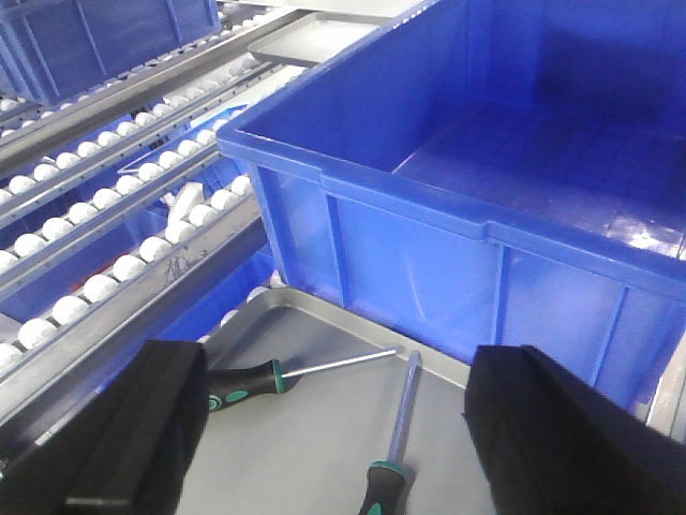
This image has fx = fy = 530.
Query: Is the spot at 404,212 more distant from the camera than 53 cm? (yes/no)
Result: No.
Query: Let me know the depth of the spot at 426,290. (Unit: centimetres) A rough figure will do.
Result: 40 cm.
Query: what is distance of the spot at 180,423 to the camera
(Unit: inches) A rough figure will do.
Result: 4 in.
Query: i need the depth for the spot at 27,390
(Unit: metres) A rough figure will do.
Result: 0.44 m.
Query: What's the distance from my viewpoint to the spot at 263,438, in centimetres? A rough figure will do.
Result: 40 cm.
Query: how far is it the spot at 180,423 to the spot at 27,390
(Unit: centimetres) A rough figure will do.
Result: 43 cm.
